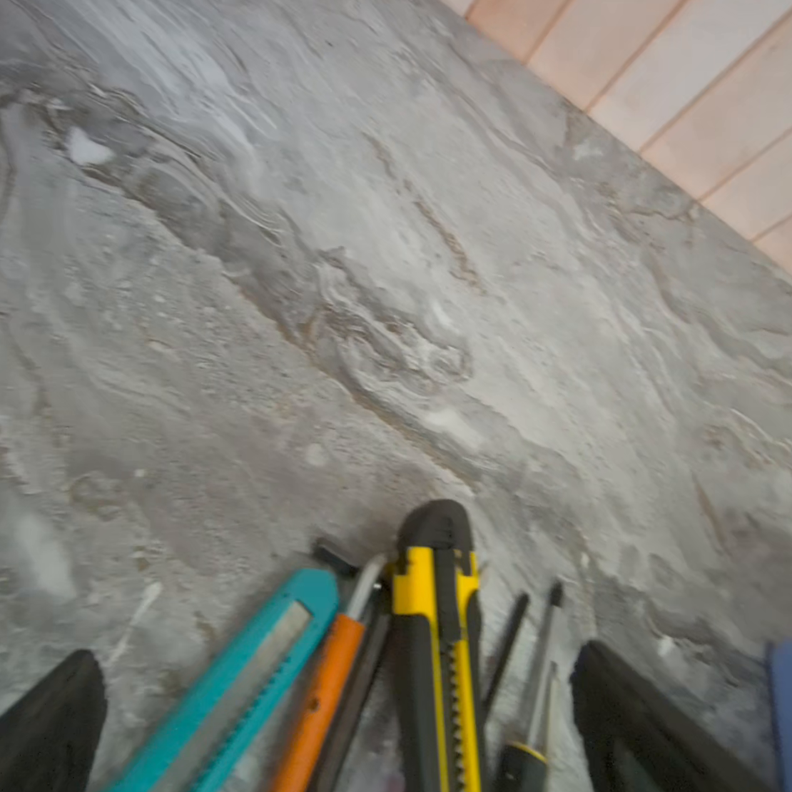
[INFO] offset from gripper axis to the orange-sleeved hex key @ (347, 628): 0.2 inches to the right, 3.0 inches down
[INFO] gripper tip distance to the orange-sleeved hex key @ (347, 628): 4.2 inches
